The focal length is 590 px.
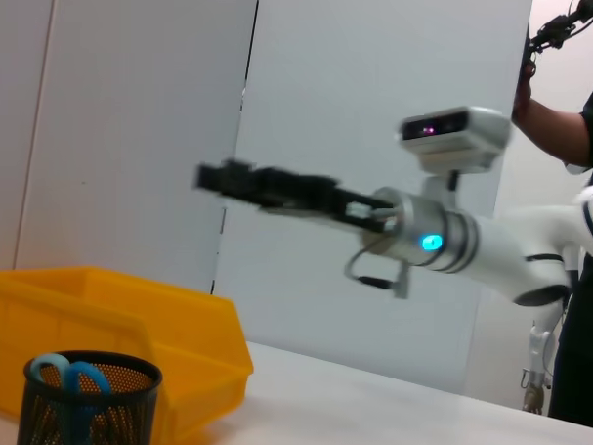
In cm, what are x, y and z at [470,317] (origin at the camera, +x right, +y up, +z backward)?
(24.2, -13.2, -83.3)

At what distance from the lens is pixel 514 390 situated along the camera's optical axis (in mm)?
2329

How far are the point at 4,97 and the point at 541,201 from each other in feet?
6.886

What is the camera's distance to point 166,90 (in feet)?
2.449

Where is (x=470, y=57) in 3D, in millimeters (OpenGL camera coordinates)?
(246, 234, -852)

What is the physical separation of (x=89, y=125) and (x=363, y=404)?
440 mm

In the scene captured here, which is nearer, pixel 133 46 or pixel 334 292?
pixel 133 46

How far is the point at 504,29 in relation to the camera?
33.23 inches

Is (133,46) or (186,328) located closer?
(186,328)

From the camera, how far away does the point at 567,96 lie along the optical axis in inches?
91.60

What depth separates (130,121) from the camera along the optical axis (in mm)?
691

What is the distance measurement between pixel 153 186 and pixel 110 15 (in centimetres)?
20.8

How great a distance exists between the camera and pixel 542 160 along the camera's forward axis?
7.416 feet

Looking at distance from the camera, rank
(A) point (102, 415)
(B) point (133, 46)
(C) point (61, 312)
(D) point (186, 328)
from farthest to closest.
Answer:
(B) point (133, 46) → (D) point (186, 328) → (C) point (61, 312) → (A) point (102, 415)

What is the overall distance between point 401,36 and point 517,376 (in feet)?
5.995

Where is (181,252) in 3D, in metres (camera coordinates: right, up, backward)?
(-0.162, -0.043, -0.836)

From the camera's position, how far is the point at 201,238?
0.881m

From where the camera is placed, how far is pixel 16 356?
513mm

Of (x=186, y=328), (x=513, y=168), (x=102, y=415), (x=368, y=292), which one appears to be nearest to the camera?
(x=102, y=415)

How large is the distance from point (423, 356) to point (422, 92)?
37.9cm

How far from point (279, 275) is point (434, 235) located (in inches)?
15.55

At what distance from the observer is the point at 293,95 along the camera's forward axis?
2.994 feet

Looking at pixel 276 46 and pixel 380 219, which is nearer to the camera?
pixel 380 219
